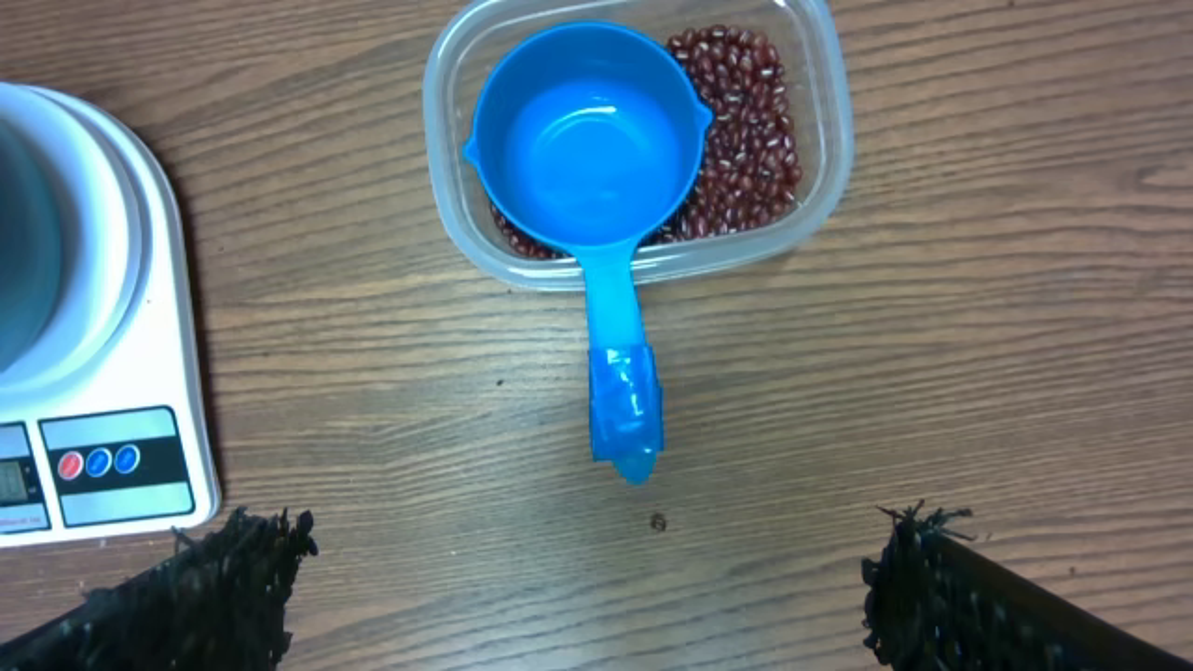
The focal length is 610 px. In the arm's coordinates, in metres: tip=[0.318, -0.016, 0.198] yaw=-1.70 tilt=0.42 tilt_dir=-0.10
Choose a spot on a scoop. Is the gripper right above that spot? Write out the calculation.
Scoop: pixel (589, 122)
Going straight down, the gripper lands at: (597, 425)
Offset right in the image ~ -0.003 m
Offset up in the image ~ 0.127 m
Image right, in the arm's axes = (cos(yaw), sin(yaw)) = (cos(-1.70), sin(-1.70)) = (-0.129, -0.992)
Image up, in the arm's axes = (-sin(yaw), cos(yaw)) = (0.992, -0.129)
Move = offset right * image right + offset up * image up = -0.003 * (-0.129, -0.992) + 0.127 * (0.992, -0.129) = (0.126, -0.013) m
New position = tip + move = (0.318, -0.016) + (0.126, -0.013) = (0.444, -0.029) m
Distance to move = sqrt(0.126**2 + (-0.013)**2) = 0.127 m
Lined up (within 0.02 m)? 0.127 >= 0.02, so no
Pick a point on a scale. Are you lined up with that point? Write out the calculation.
Scale: pixel (105, 448)
Going straight down, the gripper lands at: (597, 425)
Offset right in the image ~ -0.239 m
Offset up in the image ~ -0.023 m
Image right, in the arm's axes = (cos(yaw), sin(yaw)) = (cos(-1.70), sin(-1.70)) = (-0.129, -0.992)
Image up, in the arm's axes = (-sin(yaw), cos(yaw)) = (0.992, -0.129)
Move = offset right * image right + offset up * image up = -0.239 * (-0.129, -0.992) + (-0.023) * (0.992, -0.129) = (0.008, 0.240) m
New position = tip + move = (0.318, -0.016) + (0.008, 0.240) = (0.326, 0.224) m
Distance to move = sqrt(0.008**2 + 0.240**2) = 0.240 m
Lined up (within 0.02 m)? 0.240 >= 0.02, so no
